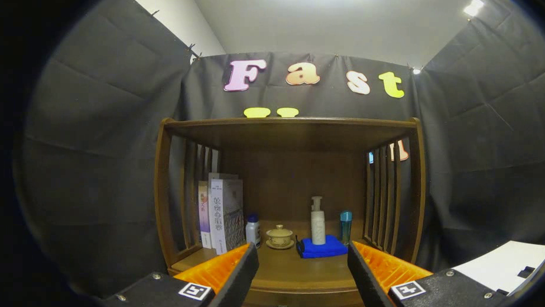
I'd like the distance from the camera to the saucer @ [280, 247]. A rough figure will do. The camera is 51 cm from the saucer @ [280, 247].
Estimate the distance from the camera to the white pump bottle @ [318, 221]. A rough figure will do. Looks like 53 cm.
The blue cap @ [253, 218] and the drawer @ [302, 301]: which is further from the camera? It's the blue cap.
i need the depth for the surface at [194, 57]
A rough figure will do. 137 cm from the camera.
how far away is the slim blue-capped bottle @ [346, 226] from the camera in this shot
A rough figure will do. Roughly 51 cm.
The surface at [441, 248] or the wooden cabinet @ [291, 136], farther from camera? The surface at [441, 248], it's more distant.
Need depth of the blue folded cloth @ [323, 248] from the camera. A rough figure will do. Somewhere near 46 cm.
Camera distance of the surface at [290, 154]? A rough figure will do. The depth is 67 cm.
